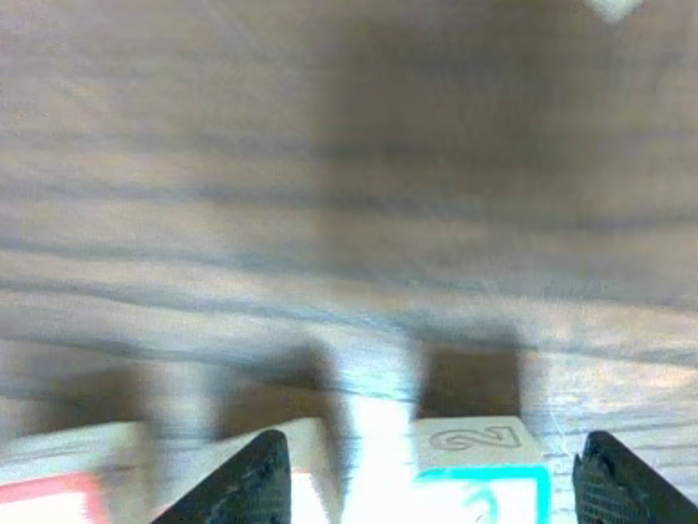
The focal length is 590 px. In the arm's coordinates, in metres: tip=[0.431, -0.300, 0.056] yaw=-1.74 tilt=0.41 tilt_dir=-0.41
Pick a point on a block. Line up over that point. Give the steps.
Block: at (49, 503)
Going straight down, the gripper lands at: (401, 376)
Offset right in the image ≈ -0.073 m
Offset up in the image ≈ -0.019 m
Image right, in the arm's axes = (cos(yaw), sin(yaw)) = (cos(-1.74), sin(-1.74)) = (-0.168, -0.986)
Image up, in the arm's axes = (-sin(yaw), cos(yaw)) = (0.986, -0.168)
Move = offset right × image right + offset up × image up = -0.073 × (-0.168, -0.986) + (-0.019) × (0.986, -0.168) = (-0.006, 0.075) m
Target = tip + move = (0.431, -0.300) + (-0.006, 0.075) = (0.425, -0.225) m
Distance to move = √((-0.006)² + 0.075²) = 0.075 m
Lined up already (within 0.02 m)? 0.075 ≥ 0.02, so no
